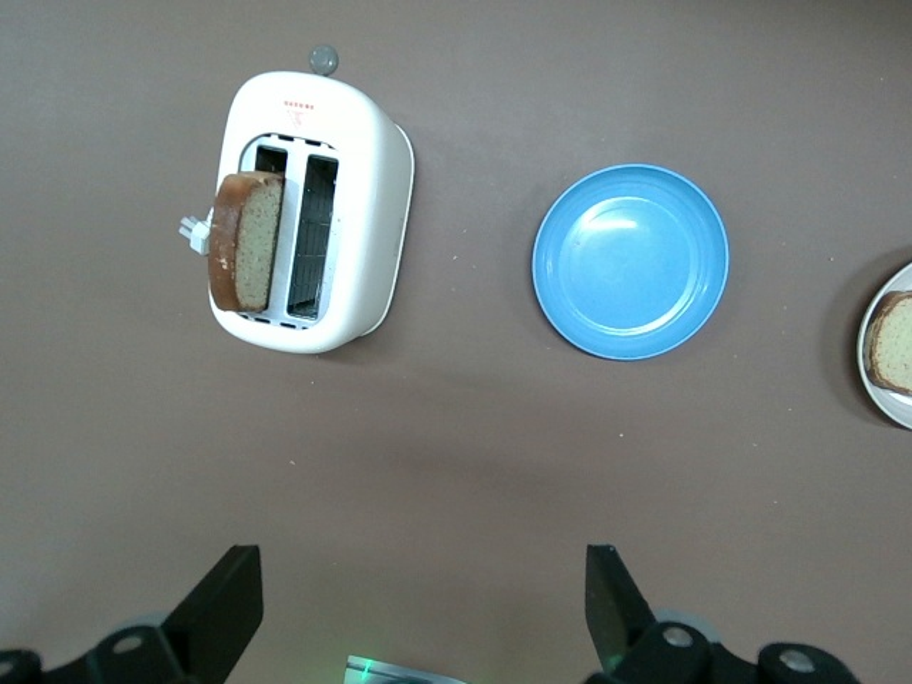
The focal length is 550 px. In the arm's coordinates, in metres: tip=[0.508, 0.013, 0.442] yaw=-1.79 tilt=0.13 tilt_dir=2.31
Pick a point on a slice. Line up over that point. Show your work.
Slice: at (248, 203)
Spot straight below the gripper: (482, 324)
Gap right in the picture ~ -0.154 m
Gap up in the picture ~ 0.120 m
Picture right, in the arm's axes = (cos(yaw), sin(yaw)) = (cos(-1.79), sin(-1.79)) = (-0.217, -0.976)
Picture up, in the arm's axes = (-sin(yaw), cos(yaw)) = (0.976, -0.217)
Move = gap right * picture right + gap up * picture up = -0.154 * (-0.217, -0.976) + 0.120 * (0.976, -0.217) = (0.151, 0.124) m
Goal = tip + move = (0.508, 0.013) + (0.151, 0.124) = (0.659, 0.137) m
Length of the move = sqrt(0.151**2 + 0.124**2) = 0.195 m
Lined up before moving (within 0.02 m)? 0.195 >= 0.02, so no
